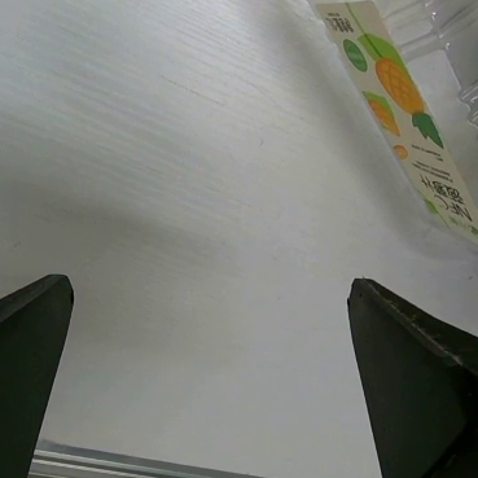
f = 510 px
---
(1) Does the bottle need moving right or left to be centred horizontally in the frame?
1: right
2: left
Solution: 2
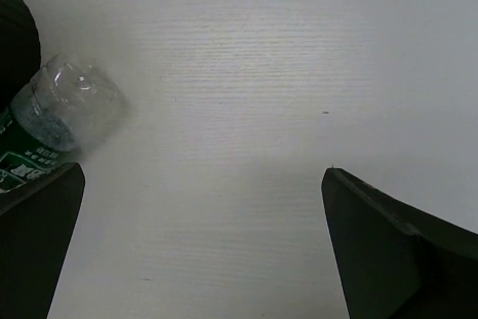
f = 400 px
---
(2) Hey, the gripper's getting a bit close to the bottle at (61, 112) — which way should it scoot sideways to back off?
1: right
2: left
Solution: 1
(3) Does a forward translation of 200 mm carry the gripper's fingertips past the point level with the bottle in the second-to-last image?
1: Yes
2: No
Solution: 1
